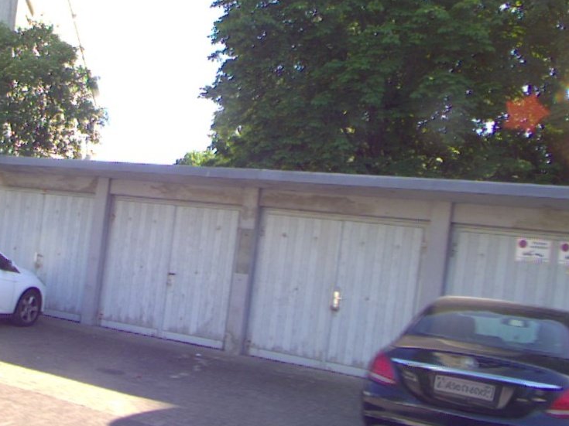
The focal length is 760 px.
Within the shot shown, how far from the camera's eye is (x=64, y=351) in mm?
10598

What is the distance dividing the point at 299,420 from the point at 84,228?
6631 mm

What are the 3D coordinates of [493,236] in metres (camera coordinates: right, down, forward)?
(2.74, 0.34, 11.08)

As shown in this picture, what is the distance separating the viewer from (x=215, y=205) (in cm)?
1251

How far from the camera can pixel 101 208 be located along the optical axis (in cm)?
1313

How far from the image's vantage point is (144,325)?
12755 millimetres

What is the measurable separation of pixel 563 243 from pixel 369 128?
36.1ft

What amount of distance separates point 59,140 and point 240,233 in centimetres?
1358

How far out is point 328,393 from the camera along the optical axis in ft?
32.8

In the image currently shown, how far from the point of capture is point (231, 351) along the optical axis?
11996 mm

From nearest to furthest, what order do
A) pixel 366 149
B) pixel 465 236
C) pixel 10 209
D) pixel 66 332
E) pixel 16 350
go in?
1. pixel 16 350
2. pixel 465 236
3. pixel 66 332
4. pixel 10 209
5. pixel 366 149

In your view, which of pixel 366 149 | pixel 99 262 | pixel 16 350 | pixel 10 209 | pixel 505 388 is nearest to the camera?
pixel 505 388

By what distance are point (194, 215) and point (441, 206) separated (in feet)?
12.8

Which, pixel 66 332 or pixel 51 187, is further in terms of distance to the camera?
pixel 51 187

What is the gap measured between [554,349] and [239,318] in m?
6.55

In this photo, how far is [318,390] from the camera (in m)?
10.1

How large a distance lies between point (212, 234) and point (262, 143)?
8794mm

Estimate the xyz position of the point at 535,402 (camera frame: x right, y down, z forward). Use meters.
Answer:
(1.73, 1.30, 5.79)

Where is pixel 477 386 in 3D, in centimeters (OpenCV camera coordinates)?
(138, 124, 595)

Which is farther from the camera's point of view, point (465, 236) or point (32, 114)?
point (32, 114)

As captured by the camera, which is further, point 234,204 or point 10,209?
point 10,209

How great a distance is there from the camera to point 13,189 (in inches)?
555

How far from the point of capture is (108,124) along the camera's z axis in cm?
2323
